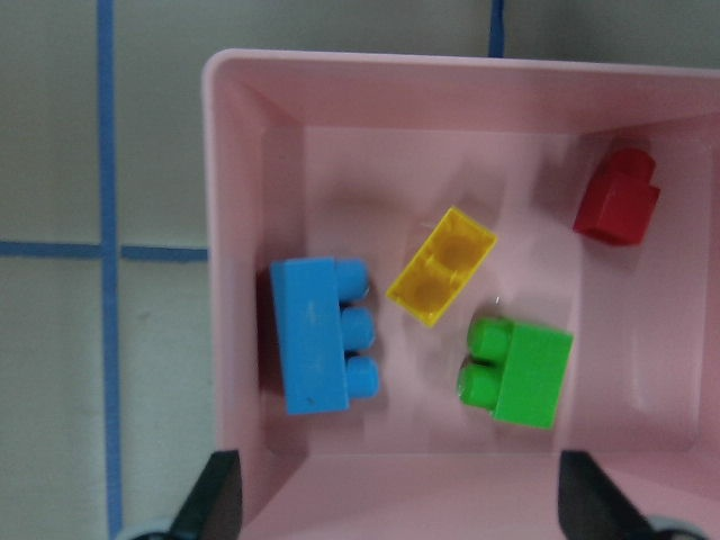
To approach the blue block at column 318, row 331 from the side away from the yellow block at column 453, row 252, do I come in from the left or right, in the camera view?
left
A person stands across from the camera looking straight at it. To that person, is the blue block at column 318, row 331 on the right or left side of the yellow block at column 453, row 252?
right
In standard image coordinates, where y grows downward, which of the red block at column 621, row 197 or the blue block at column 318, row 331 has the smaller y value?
the red block
